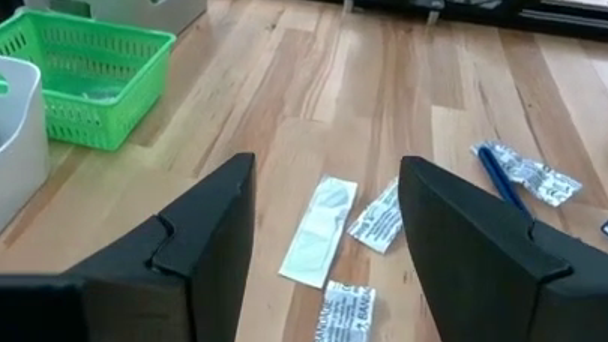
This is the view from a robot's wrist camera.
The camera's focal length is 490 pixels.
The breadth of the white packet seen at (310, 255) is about 2.8 cm.
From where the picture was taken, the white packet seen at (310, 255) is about 31.1 cm away.
